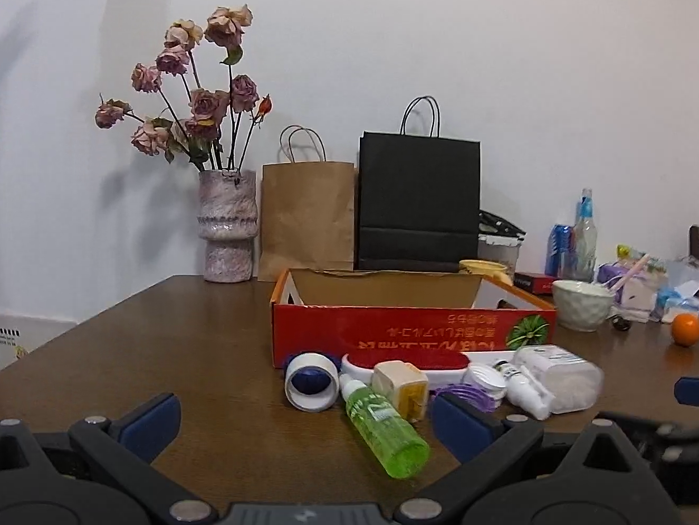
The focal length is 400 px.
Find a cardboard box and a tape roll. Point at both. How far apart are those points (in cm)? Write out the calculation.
Cardboard box: at (336, 314), depth ≈ 39.7 cm
Tape roll: at (310, 374), depth ≈ 33.0 cm
Difference in the image plane ≈ 5.5 cm
Depth difference = 39.7 − 33.0 = 6.7 cm
Total distance = √(difference in the image plane² + depth difference²) = √(5.5² + 6.7²) = 8.7 cm
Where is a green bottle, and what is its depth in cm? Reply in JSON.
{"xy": [401, 450], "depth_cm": 23.3}
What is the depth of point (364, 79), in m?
0.812
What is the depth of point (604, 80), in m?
0.733
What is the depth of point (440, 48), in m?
0.776
